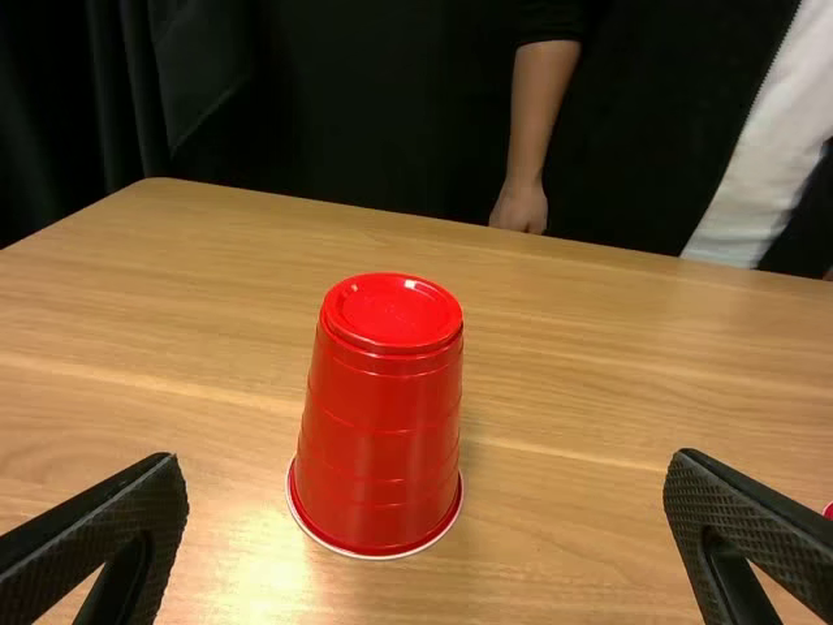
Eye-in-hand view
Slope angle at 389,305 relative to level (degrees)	3°
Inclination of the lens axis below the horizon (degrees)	32°
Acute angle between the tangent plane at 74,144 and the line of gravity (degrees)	4°
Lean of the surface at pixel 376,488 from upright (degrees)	6°
